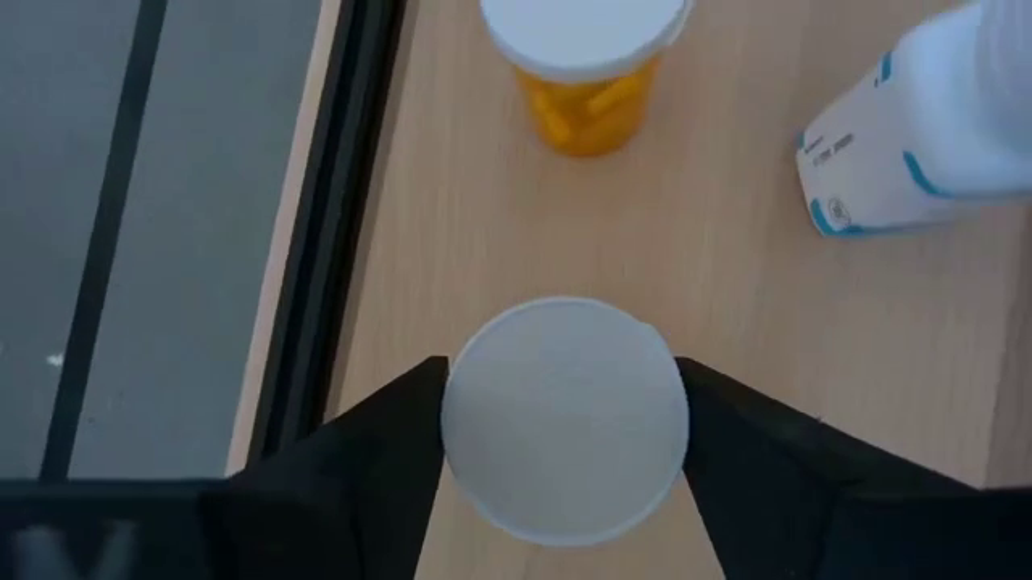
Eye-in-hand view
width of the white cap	42mm
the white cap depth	88mm
